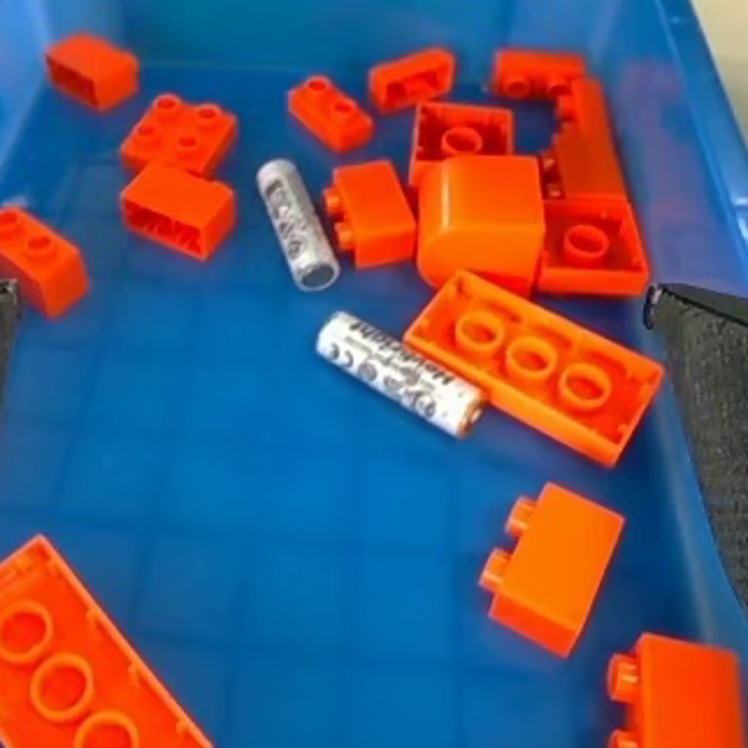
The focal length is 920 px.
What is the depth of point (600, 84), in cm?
30.3
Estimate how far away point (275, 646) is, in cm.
19.2
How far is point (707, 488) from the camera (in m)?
0.086
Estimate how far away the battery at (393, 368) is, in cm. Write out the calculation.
Physical size ≈ 4.4 cm
Edges: (323, 326), (474, 417)
Size in the image = √((474 − 323)² + (417 − 326)²) = 176 px
Distance = focal length × physical size / size in the image = 920 × 4.4 / 176 = 23.0 cm
